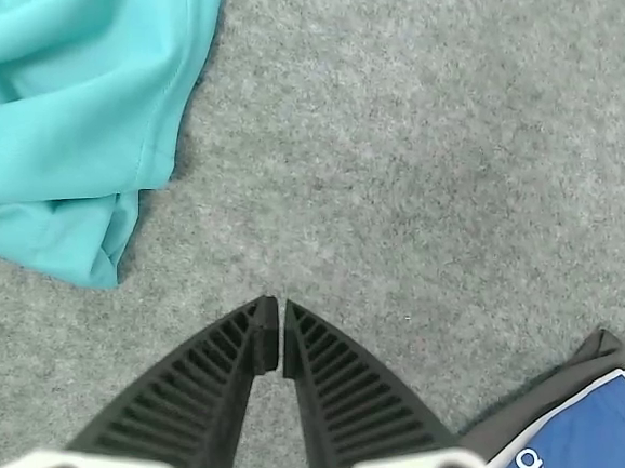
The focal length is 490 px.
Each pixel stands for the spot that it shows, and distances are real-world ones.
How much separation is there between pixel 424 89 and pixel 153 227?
18.1cm

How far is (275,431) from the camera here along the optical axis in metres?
0.294

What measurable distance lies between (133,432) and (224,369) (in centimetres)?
2.6

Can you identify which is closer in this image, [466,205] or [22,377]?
[22,377]

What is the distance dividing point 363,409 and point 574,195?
0.960 ft

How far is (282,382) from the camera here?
0.293 metres

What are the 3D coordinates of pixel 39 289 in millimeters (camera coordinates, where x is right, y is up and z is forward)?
(-146, -30, 263)

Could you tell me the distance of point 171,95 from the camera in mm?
257

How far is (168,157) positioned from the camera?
0.258 meters

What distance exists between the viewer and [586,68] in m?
0.321

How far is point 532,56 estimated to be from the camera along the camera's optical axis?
312 mm

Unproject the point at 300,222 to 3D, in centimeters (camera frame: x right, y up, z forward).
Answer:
(-0.7, 0.7, 28.9)

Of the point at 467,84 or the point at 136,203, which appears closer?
the point at 136,203

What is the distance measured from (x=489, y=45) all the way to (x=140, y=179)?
22.5cm

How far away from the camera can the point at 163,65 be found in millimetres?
249

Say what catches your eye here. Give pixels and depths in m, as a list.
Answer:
- dark grey cloth (594, 356): 0.323 m

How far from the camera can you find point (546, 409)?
31.3 cm

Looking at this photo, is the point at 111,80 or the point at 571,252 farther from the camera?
the point at 571,252
